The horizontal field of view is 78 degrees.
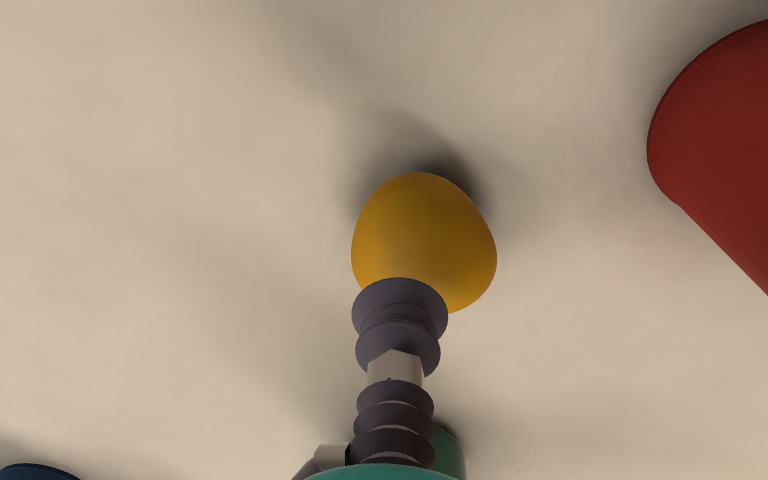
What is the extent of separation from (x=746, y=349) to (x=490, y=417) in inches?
4.71

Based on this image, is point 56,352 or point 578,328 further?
point 56,352

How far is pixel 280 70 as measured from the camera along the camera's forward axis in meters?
0.16

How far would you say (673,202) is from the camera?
174 millimetres

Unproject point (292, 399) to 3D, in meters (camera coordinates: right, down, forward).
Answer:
(-0.048, 0.083, 0.249)

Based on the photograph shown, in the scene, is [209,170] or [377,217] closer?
[377,217]

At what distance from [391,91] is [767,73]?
10.4cm

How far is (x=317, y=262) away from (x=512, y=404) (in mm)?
125

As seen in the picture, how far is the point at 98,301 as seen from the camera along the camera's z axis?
0.22 m

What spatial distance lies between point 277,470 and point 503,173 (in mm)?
222

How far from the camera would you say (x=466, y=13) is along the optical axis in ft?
0.48

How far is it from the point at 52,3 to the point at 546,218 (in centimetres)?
18.5

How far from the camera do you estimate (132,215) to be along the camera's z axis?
0.20 meters

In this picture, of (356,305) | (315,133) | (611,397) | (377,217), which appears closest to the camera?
(356,305)

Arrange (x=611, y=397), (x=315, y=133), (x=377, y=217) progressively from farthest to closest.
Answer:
(x=611, y=397) → (x=315, y=133) → (x=377, y=217)

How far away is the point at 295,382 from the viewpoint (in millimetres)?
242

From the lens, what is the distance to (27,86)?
0.17m

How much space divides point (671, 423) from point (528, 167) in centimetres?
16.5

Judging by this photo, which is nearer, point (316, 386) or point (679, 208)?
point (679, 208)

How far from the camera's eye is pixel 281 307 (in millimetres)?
216

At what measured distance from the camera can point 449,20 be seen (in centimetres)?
14.9

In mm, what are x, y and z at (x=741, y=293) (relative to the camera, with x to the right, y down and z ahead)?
(147, 22, 197)

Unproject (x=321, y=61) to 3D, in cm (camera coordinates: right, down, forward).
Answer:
(-2.1, -5.9, 15.8)
